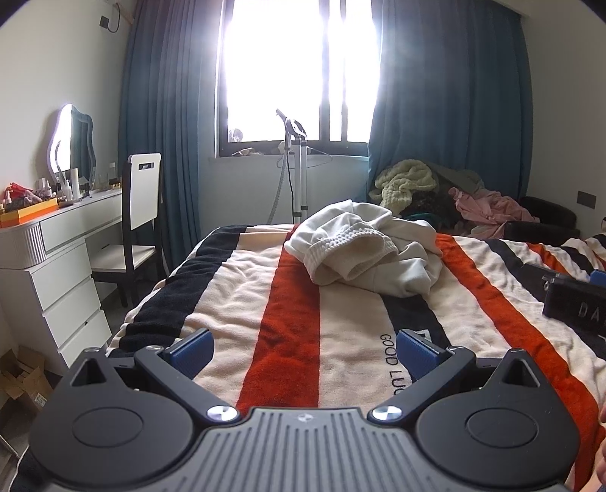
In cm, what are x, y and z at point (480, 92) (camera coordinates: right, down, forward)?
(133.8, -133.1, 157.1)

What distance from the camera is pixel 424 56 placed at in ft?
4.94

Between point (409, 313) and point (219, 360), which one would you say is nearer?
point (219, 360)

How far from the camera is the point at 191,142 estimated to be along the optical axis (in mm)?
1778

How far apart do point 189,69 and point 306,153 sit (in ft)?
3.74

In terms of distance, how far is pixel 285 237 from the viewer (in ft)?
2.48

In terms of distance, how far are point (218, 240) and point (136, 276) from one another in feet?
3.04

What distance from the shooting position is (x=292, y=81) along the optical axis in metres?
1.83

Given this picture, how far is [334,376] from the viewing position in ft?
1.06

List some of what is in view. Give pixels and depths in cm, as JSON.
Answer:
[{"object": "cream-white garment", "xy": [363, 249], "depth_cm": 53.8}]

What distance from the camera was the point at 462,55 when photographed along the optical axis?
1.46 m

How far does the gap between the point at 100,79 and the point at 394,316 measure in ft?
7.87

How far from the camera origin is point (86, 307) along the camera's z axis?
1005mm

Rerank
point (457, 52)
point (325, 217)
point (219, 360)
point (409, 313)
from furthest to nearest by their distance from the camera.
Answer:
point (457, 52)
point (325, 217)
point (409, 313)
point (219, 360)

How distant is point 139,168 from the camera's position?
117.0 cm

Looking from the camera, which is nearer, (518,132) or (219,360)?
(219,360)

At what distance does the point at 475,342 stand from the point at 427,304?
138 mm

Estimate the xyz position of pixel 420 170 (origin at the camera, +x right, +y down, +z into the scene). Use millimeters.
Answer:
(724, -601, 1641)
